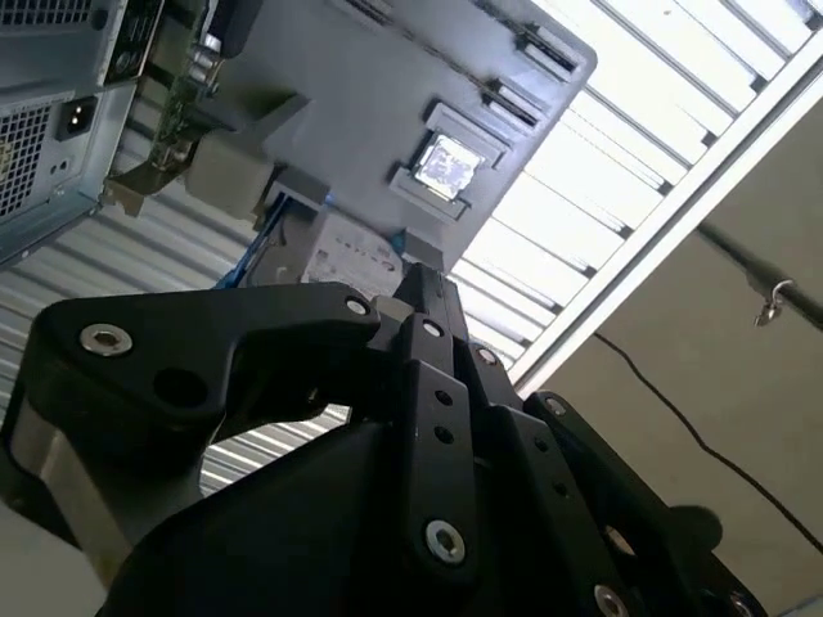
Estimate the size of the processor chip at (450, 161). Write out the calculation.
Actual size ≈ 3.5 cm
Endpoints: (432, 191), (461, 144)
Size in pixels = √((461 - 432)² + (191 - 144)²) = 55 px
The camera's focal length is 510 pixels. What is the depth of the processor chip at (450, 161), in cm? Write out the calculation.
Distance = focal length · actual size / size in pixels = 510 · 3.5 / 55 = 32.5 cm
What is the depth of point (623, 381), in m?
1.48
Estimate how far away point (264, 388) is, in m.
0.10
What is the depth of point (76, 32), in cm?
23.0
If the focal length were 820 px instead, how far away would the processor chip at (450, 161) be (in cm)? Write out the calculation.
Distance = focal length · actual size / size in pixels = 820 · 3.5 / 55 = 52.2 cm
